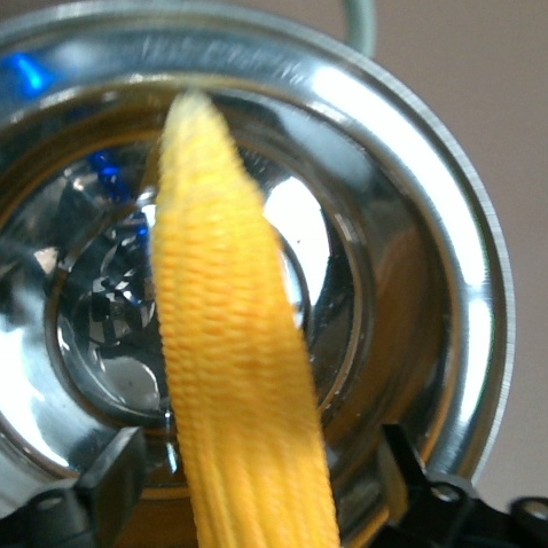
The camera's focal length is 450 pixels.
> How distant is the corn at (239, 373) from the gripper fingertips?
2.8 cm from the fingertips.
